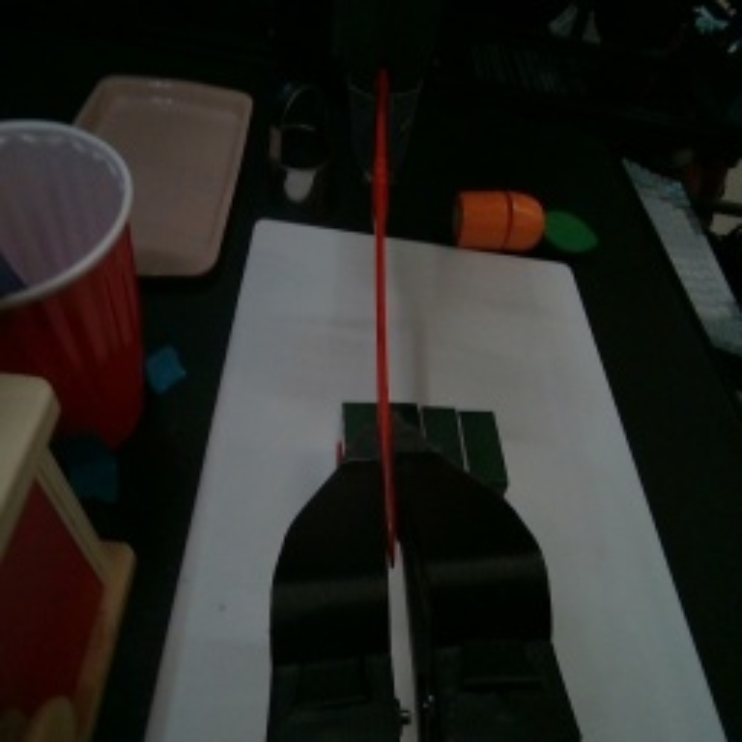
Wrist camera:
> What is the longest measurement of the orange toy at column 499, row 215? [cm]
It measures roughly 7.7 cm.
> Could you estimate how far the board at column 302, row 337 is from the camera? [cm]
It's roughly 30.9 cm from the lens.
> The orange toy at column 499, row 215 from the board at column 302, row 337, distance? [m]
About 0.186 m.
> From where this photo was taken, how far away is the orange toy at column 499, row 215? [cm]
37.4 cm or so.
